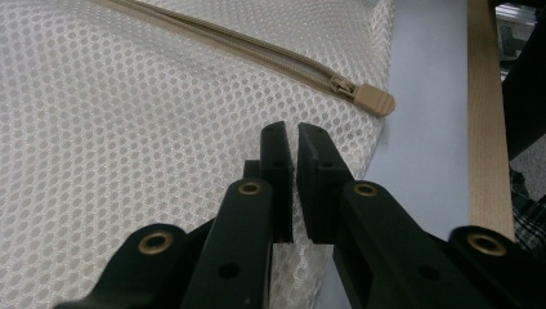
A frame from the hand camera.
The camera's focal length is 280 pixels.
- Of the beige zipper @ 258,54 and the spot at 331,165, is the latter farther from the camera? (Y/N)
- N.
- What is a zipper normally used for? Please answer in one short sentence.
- A zipper is used to open and close an item such as a bag or garment.
- Give me the depth of the spot at 235,18. Round it. Tell me briefly.
- Depth: 5 inches.
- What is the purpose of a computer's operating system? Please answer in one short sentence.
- It manages the computer's hardware and allows other programs to run.
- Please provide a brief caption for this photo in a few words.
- Black gripper above a mesh item
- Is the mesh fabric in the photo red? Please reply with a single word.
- White.
- The spot at 247,13 is how far from the camera? Round it. Tell me briefly.
- About 6 inches from the camera.
